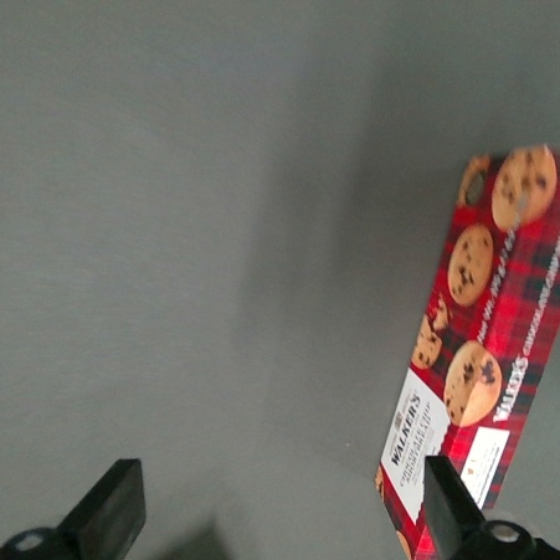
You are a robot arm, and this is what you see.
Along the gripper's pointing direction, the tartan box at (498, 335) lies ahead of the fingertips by 80 mm.
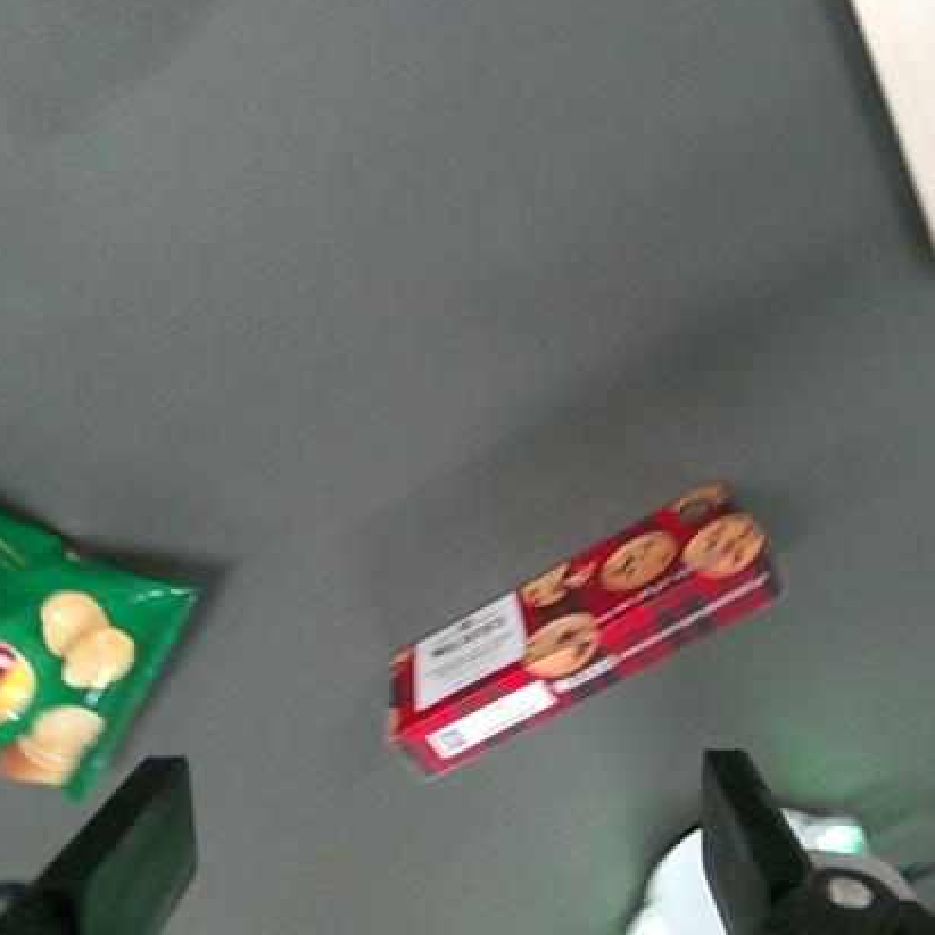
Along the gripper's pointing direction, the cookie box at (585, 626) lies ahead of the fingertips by 314 mm.
